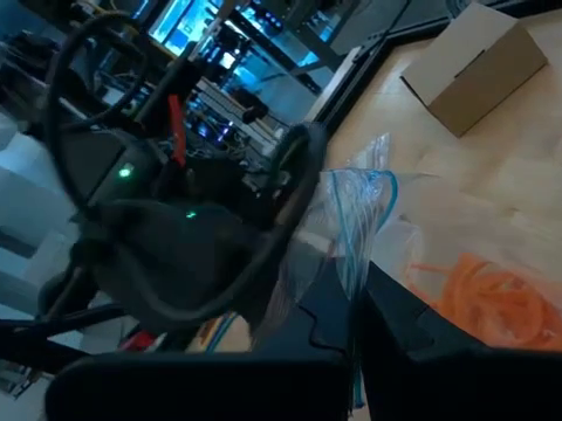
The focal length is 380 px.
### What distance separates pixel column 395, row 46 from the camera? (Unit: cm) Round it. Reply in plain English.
Around 62 cm.

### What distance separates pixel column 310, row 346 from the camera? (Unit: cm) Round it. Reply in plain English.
Around 6 cm.

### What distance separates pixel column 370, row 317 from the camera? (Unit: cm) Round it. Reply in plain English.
Around 8 cm.

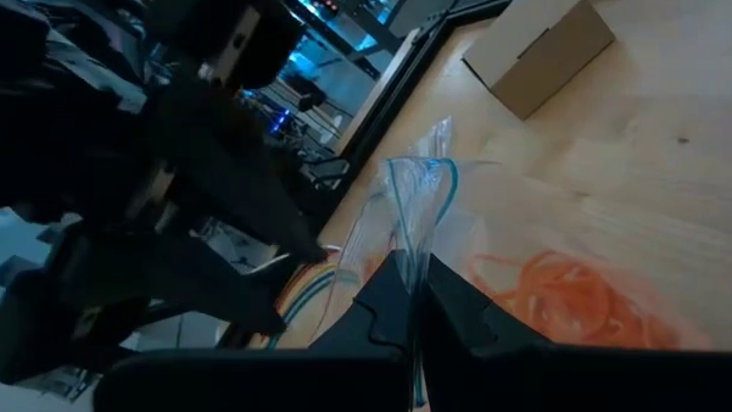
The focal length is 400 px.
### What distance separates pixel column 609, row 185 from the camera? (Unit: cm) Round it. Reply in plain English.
Around 27 cm.

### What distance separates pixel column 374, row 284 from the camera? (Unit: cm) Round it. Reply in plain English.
Around 8 cm.

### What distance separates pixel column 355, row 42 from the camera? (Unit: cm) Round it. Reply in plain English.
Around 256 cm.

